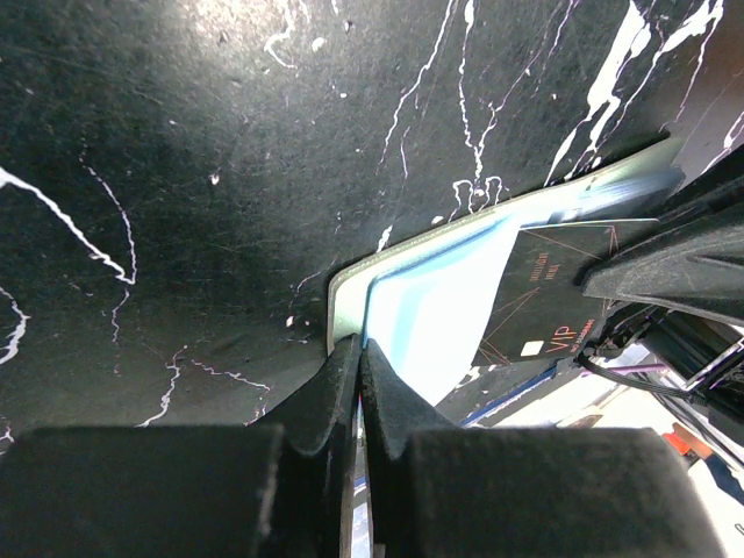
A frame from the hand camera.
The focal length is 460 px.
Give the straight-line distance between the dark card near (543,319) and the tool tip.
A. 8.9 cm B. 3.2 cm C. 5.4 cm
A
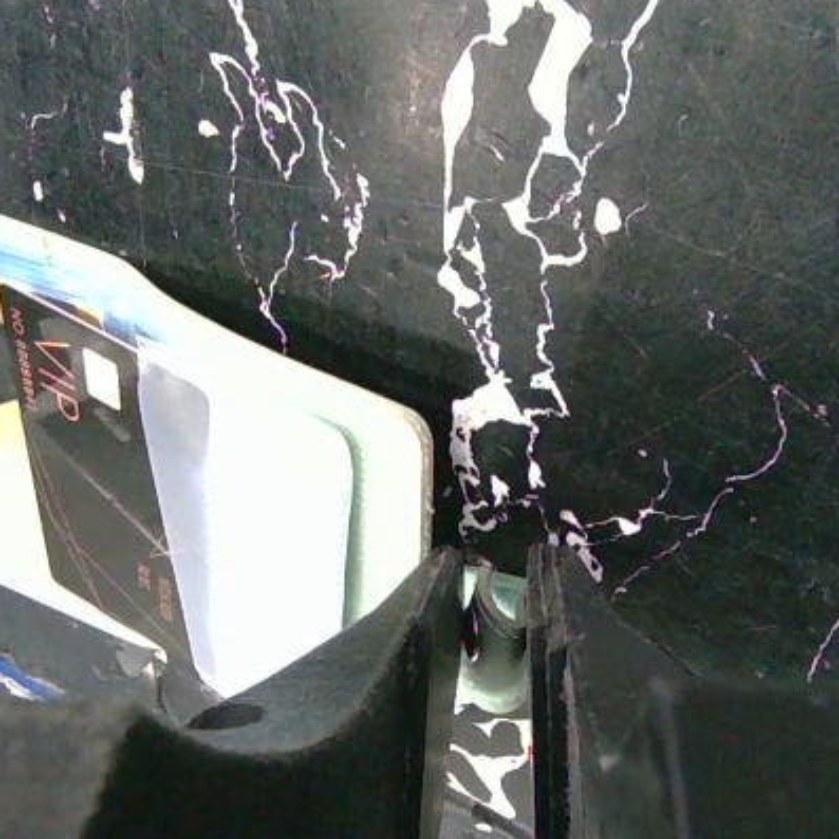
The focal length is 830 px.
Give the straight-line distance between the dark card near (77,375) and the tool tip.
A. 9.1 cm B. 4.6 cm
A
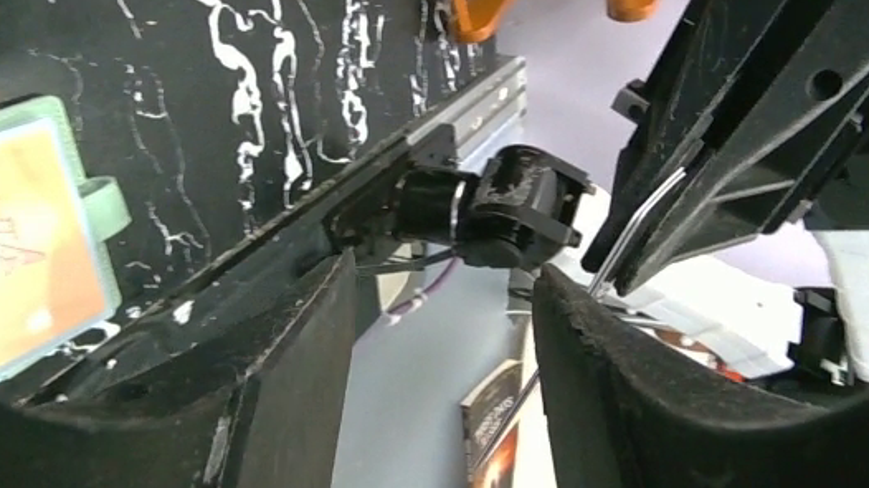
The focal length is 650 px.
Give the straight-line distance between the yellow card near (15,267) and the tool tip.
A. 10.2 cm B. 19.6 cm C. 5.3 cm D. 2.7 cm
B
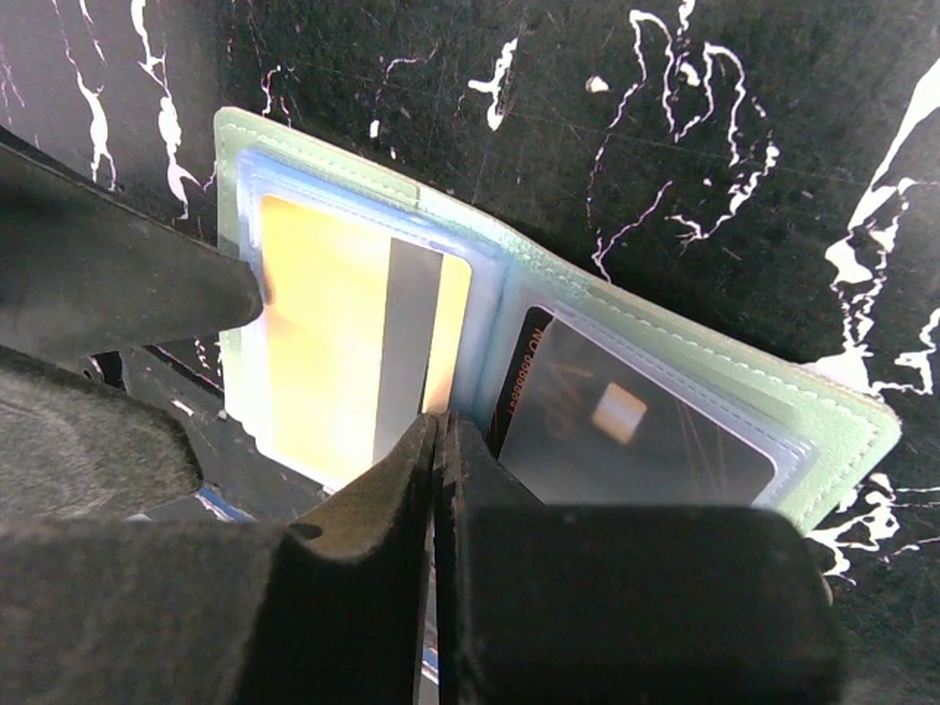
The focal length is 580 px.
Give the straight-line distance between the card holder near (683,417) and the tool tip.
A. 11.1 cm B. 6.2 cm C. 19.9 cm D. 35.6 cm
B
